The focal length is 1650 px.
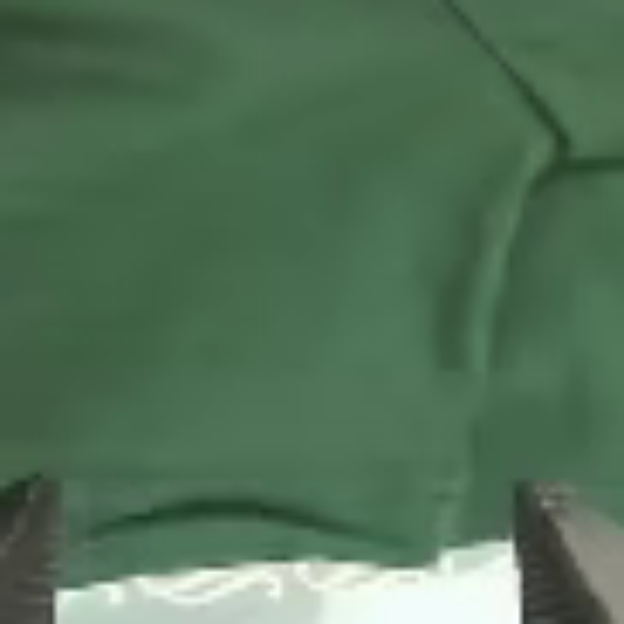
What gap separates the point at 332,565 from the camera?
342mm

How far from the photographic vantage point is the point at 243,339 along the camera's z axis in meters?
0.313

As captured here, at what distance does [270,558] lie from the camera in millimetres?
331

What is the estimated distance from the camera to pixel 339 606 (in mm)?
343

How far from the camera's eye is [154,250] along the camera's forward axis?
30.5 cm

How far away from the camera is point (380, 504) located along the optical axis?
1.095ft

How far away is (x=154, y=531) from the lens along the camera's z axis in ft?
1.038
